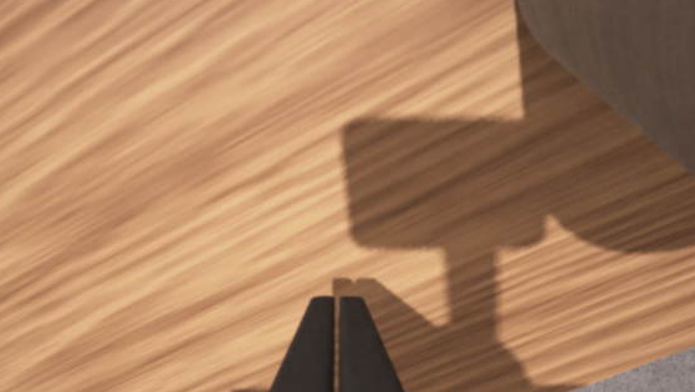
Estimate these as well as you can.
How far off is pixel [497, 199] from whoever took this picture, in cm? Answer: 11.5
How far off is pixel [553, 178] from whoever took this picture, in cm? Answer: 11.3
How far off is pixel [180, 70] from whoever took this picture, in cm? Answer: 9.6
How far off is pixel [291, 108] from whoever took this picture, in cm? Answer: 10.1
